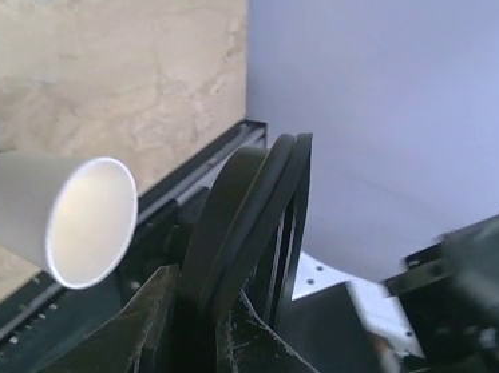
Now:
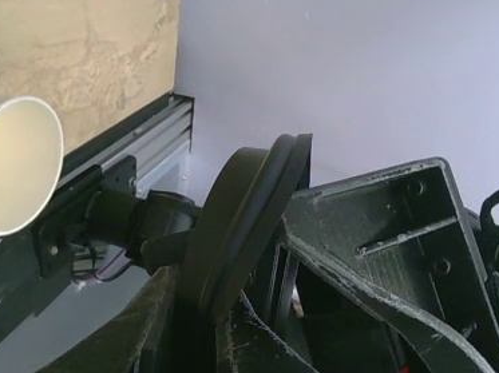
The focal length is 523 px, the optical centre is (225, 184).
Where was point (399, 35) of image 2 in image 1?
[476, 48]
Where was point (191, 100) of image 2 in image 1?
[264, 126]
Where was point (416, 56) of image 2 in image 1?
[496, 69]
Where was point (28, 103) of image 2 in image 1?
[101, 164]
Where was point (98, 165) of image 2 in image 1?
[174, 199]
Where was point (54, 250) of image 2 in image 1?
[135, 285]
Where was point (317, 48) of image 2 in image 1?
[389, 67]
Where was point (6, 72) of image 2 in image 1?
[83, 124]
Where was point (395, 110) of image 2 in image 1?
[476, 125]
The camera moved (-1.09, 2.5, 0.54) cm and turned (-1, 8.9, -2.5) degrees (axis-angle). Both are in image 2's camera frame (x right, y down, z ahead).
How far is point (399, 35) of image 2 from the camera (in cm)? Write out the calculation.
In image 1: (476, 48)
Lens distortion: small
Without the rotation = (476, 48) rotated by (1, -8.9, 2.5) degrees = (389, 55)
Disparity in y = 55 − 35 = 20 px
Pixels from centre = 55 − 184 = -129 px
Depth = (focal length × move down − pixels from centre × move ahead) / disparity = (523 × 2.5 − (-129) × 0.54) / 20 = (1307.5 − (-69.66)) / 20 = 1377.16 / 20 = 68.9 cm
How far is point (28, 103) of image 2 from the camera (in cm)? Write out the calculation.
In image 1: (101, 164)
Lens distortion: small
Without the rotation = (101, 164) rotated by (1, -8.9, 2.5) degrees = (12, 146)
Disparity in y = 146 − 103 = 43 px
Pixels from centre = 146 − 184 = -38 px
Depth = (focal length × move down − pixels from centre × move ahead) / disparity = (523 × 2.5 − (-38) × 0.54) / 43 = (1307.5 − (-20.52)) / 43 = 1328.02 / 43 = 30.9 cm
